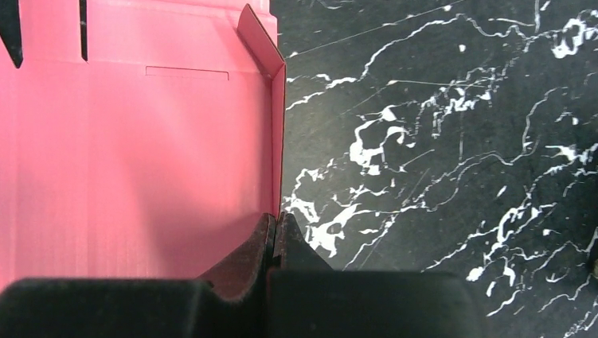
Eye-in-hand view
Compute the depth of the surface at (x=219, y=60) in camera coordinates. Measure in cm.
Approx. 15.9cm
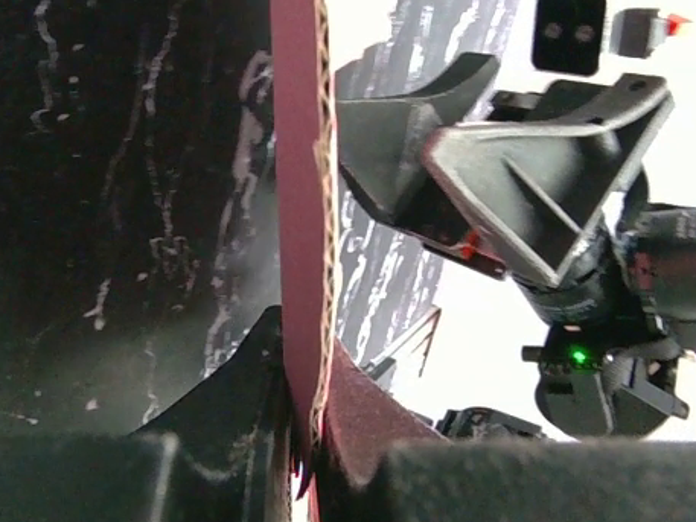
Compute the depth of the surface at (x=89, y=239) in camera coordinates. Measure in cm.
Approx. 17.6cm
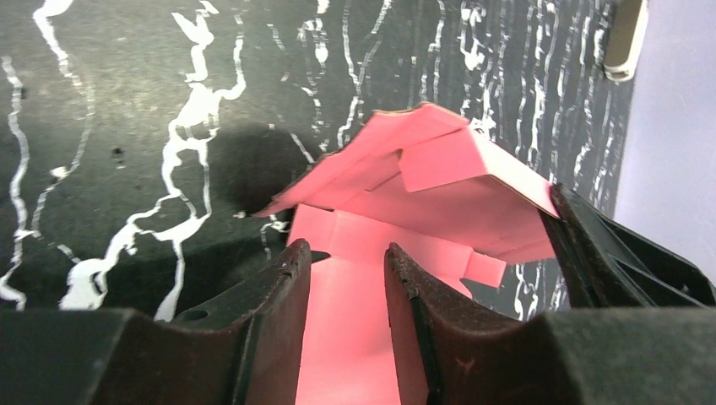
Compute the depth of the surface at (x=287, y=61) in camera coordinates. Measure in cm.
Approx. 15.6cm
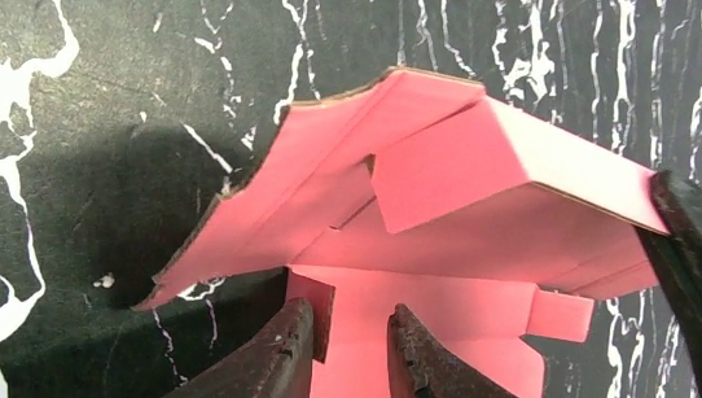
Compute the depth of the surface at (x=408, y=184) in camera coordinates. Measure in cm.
Approx. 11.4cm
